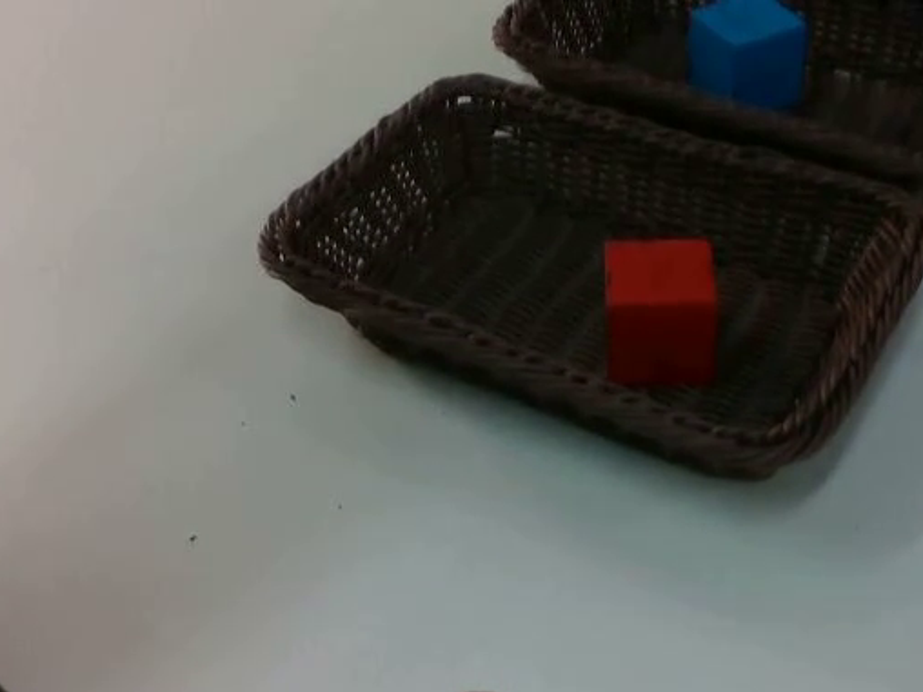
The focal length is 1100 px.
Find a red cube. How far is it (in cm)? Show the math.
Position in the image: (662, 309)
Edges: (659, 241), (663, 386)
Size in pixels = √((663 − 659)² + (386 − 241)²) = 145 px
Actual size ≈ 6.7 cm
Depth = focal length × actual size ÷ size in pixels = 1100 × 6.7 ÷ 145 = 50.8 cm
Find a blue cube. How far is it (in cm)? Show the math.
Position in the image: (747, 48)
Edges: (689, 56), (805, 56)
Size in pixels = 805 − 689 = 116 px
Actual size ≈ 6.7 cm
Depth = focal length × actual size ÷ size in pixels = 1100 × 6.7 ÷ 116 = 63.5 cm
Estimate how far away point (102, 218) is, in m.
0.652
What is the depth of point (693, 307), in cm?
49.1
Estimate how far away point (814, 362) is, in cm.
53.2
